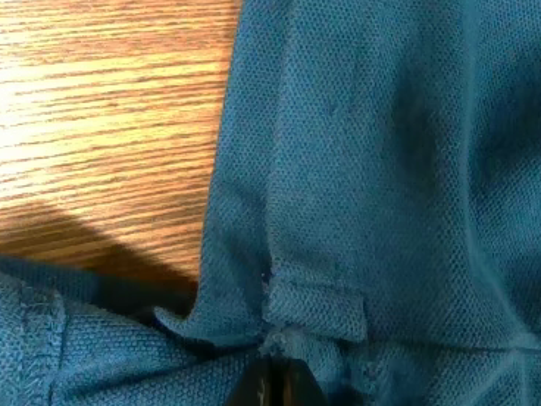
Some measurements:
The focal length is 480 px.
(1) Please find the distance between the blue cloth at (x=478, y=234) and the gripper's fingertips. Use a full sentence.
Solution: The gap from the gripper tips to the blue cloth is around 6.8 cm.
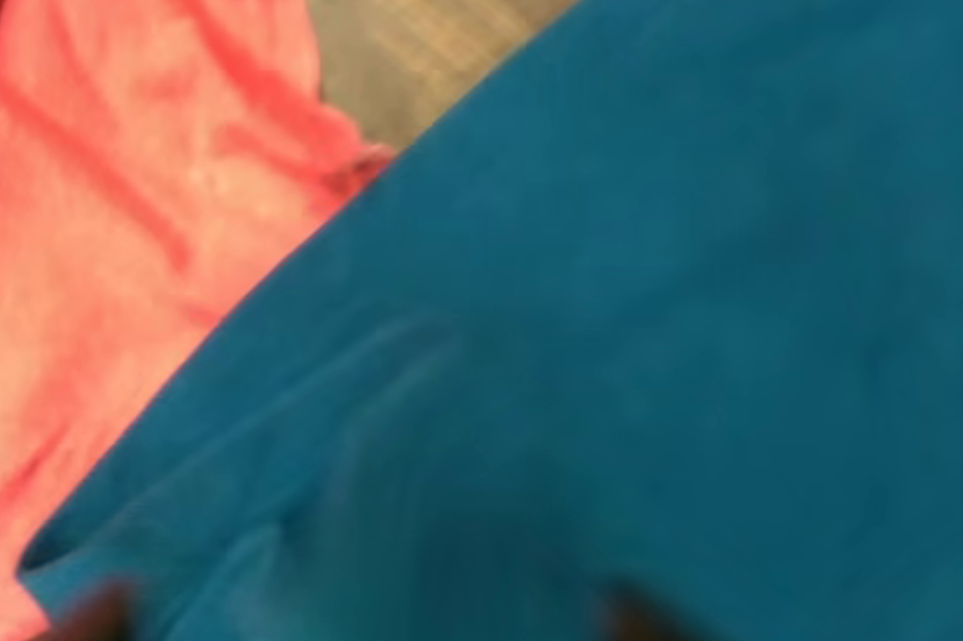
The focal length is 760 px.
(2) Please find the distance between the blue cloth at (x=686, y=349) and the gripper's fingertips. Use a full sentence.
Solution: The gap from the gripper tips to the blue cloth is around 14.5 cm.
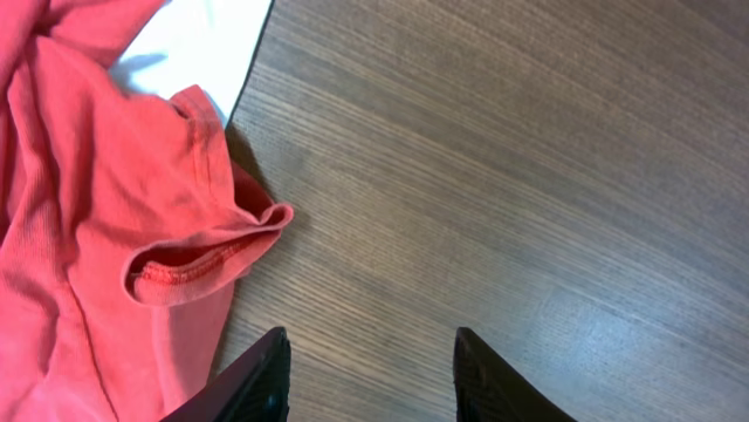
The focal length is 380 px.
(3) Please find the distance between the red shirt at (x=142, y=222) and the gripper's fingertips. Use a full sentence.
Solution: The gap from the gripper tips to the red shirt is around 14.2 cm.
